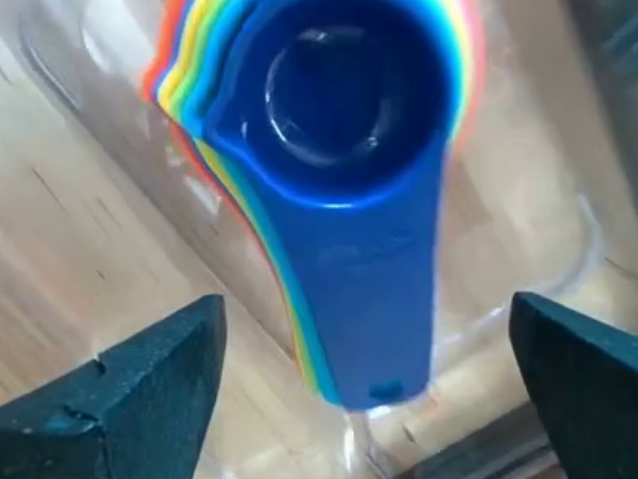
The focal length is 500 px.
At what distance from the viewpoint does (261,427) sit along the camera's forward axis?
237 millimetres

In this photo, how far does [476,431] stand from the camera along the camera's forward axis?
25.2 centimetres

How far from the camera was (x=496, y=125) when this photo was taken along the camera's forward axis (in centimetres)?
19.9

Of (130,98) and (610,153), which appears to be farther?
(610,153)

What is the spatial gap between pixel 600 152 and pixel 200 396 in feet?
0.636

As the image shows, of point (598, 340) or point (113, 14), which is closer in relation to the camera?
point (598, 340)

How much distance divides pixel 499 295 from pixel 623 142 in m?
0.083

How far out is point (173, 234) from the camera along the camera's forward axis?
201mm

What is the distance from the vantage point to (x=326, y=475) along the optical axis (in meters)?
0.252

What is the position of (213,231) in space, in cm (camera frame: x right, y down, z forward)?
(-4.2, -0.3, 20.2)

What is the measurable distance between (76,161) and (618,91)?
21.2 cm

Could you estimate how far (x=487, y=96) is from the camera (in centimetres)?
19.5

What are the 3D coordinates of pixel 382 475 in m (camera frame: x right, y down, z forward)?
(0.032, 0.120, 0.256)

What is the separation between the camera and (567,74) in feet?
0.640

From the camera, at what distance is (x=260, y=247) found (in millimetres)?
207

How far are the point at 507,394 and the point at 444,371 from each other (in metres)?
0.038

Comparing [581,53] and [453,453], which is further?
[453,453]

